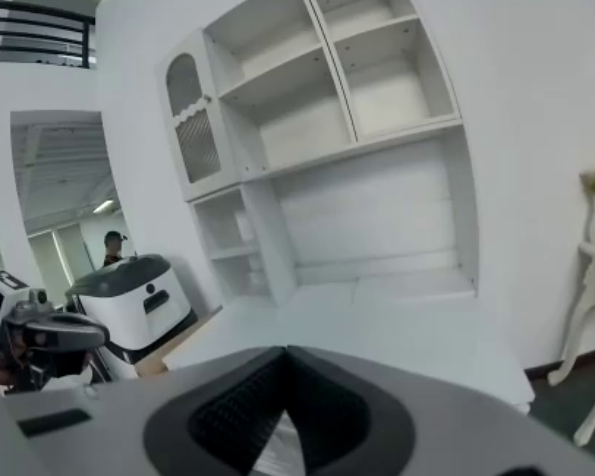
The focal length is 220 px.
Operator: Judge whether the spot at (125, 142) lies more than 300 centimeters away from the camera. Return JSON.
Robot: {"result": false}
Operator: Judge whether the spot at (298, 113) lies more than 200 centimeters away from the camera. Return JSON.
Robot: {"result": false}
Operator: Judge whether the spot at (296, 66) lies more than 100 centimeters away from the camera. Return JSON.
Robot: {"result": false}
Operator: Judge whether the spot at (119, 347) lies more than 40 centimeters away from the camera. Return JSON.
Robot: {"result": true}
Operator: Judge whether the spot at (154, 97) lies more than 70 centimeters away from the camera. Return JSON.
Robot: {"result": true}
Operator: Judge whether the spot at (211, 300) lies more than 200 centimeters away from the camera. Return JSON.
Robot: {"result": false}
